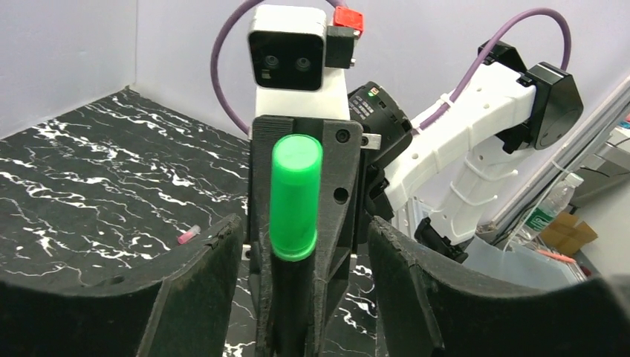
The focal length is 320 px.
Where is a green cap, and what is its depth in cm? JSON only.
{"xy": [298, 152], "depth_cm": 9.3}
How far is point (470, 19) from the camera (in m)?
0.638
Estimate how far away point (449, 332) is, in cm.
6.4
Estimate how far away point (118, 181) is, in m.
0.557
